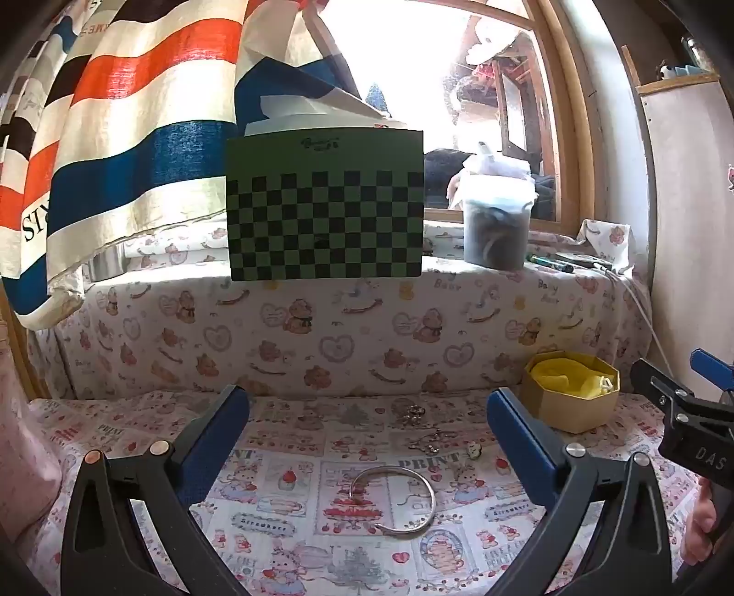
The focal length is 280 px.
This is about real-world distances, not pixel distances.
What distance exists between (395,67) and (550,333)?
1.324 metres

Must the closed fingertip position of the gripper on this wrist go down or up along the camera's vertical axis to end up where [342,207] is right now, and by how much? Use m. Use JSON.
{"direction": "up", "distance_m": 0.115}

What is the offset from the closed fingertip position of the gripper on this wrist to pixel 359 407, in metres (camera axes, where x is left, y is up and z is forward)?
(0.006, -0.070, 0.149)

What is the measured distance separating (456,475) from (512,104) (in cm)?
119.8

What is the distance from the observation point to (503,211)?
262 millimetres

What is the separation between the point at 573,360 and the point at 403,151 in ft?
1.021

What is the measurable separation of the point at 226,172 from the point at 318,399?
0.243 metres

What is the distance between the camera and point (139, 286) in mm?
250

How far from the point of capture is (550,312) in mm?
278

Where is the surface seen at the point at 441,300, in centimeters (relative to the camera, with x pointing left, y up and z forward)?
(-7.5, 0.5, 27.3)

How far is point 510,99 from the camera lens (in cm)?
75.9

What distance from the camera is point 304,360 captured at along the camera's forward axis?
0.936 feet

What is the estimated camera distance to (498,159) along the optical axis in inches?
16.50

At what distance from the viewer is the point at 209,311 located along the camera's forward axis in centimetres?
26.3

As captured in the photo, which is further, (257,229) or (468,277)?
(468,277)

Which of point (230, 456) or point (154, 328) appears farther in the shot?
point (154, 328)

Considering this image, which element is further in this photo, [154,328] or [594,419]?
[154,328]

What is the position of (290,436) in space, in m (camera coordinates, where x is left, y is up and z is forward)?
(0.068, -0.119, 0.231)

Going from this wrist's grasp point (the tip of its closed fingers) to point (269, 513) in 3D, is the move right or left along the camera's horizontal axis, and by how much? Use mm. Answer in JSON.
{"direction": "left", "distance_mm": 66}

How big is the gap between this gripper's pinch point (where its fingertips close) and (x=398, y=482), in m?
0.118

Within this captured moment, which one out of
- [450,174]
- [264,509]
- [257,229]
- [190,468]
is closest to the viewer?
[190,468]

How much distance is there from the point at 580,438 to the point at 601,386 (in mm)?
58

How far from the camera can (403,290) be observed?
0.876 feet

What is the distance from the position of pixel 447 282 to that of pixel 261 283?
18.0cm

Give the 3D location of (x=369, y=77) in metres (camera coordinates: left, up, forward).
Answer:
(-0.010, 0.611, 0.571)

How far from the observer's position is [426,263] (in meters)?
0.292

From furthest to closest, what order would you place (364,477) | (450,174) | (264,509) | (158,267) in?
(450,174) → (158,267) → (364,477) → (264,509)
